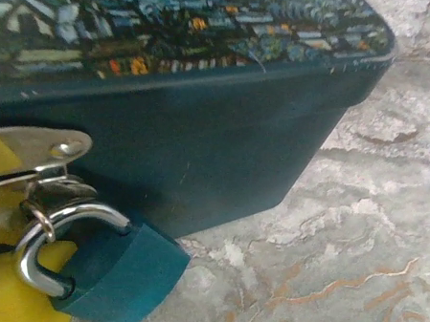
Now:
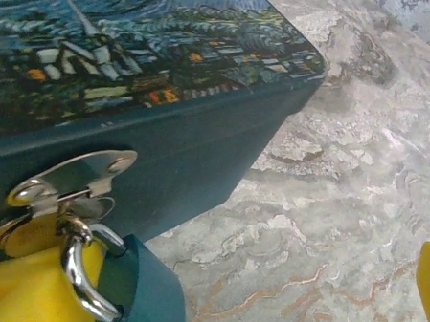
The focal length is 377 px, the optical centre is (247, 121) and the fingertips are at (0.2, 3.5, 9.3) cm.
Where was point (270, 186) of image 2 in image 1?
[355, 168]
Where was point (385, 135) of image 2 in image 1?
out of view
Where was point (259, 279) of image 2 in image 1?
[339, 266]
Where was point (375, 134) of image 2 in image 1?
out of view
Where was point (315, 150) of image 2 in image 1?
[408, 131]
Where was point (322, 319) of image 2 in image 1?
[411, 318]
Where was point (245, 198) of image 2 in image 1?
[327, 179]
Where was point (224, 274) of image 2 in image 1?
[302, 258]
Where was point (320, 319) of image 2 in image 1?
[409, 318]
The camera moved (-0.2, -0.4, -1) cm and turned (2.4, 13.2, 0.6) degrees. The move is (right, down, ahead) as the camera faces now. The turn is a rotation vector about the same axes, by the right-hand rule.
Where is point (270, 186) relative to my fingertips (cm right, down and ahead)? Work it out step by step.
In image 1: (355, 168)
Lens distortion: small
Corrected for the turn = (355, 168) rotated by (-2.4, -13.2, -0.6) degrees = (266, 181)
Parallax in y = 181 - 186 = -5 px, too small to triangulate
Estimated depth ≈ 18.2 cm
Right of the camera = (x - centre x) × depth / focal length = (270 - 247) × 18.2 / 377 = 1.1 cm
Down from the camera = (y - centre y) × depth / focal length = (186 - 121) × 18.2 / 377 = 3.1 cm
From the fingertips = (right, down, depth) - fingertips = (1.1, 3.1, 18.2) - (0.2, 3.5, 9.3) = (0.9, -0.4, 8.9) cm
If I closed now, would that point be between the fingertips? no
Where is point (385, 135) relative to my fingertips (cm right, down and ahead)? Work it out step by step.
In image 1: out of view, so can't triangulate
Estimated depth ≈ 27.0 cm
Right of the camera = (x - centre x) × depth / focal length = (385 - 247) × 27.0 / 377 = 9.9 cm
Down from the camera = (y - centre y) × depth / focal length = (135 - 121) × 27.0 / 377 = 1.0 cm
From the fingertips = (right, down, depth) - fingertips = (9.9, 1.0, 27.0) - (0.2, 3.5, 9.3) = (9.7, -2.5, 17.7) cm
If I closed now, would that point be between the fingertips? no
